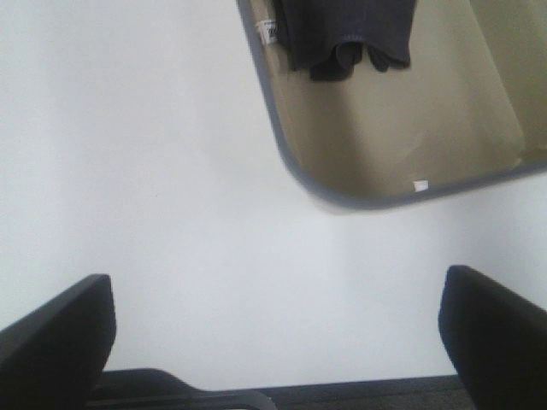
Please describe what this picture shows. The picture shows a beige container with a grey rim holding a dark cloth on a white surface, with dark gripper fingers visible at the lower edges.
Need depth of the dark grey towel near [346, 35] from the camera. I need it in centimetres. 38.7
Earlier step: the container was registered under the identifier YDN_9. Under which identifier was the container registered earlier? The container was registered under the identifier YDN_9.
What is the distance between the spot at pixel [475, 146] and the spot at pixel [239, 252], measured point to point? I need it in centimetres. 25.6
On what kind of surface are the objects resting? They are resting on a plain white surface.
Quick check: how far is the dark grey towel near [346, 35] from the spot at pixel [320, 28]? I need it in centimetres. 3.4
I need the actual distance from the spot at pixel [86, 29] to the spot at pixel [514, 190], not the on-screen one. I need it in centimetres. 46.5
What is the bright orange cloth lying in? The cloth is dark grey, not orange; it lies in a beige container.
